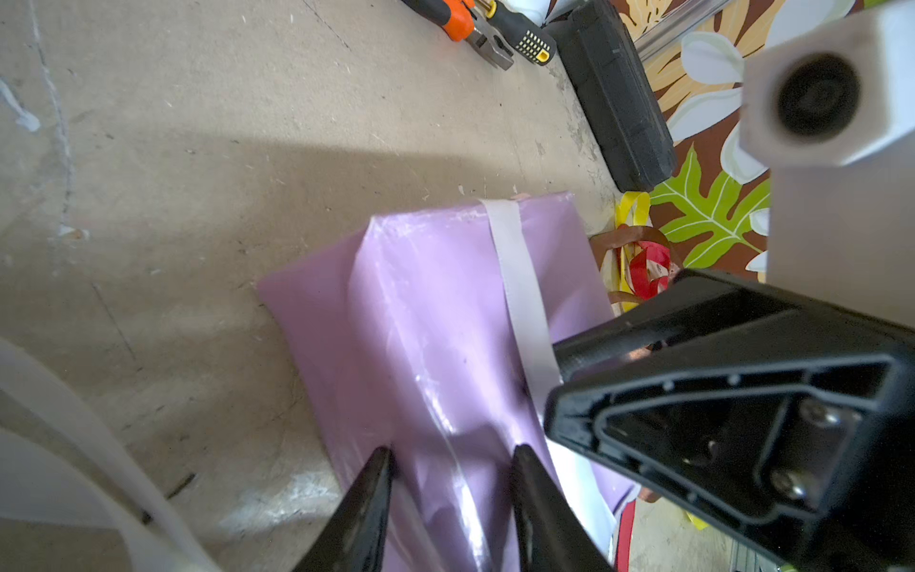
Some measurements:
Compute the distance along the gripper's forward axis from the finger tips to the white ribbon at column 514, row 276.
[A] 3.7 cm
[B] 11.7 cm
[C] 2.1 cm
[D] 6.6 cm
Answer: [A] 3.7 cm
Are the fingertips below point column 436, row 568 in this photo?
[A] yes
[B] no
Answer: [B] no
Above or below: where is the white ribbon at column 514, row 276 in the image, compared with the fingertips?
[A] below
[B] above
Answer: [B] above
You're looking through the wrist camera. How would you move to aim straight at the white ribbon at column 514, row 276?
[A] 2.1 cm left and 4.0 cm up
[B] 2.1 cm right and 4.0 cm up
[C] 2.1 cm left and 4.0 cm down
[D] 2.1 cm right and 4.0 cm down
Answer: [B] 2.1 cm right and 4.0 cm up
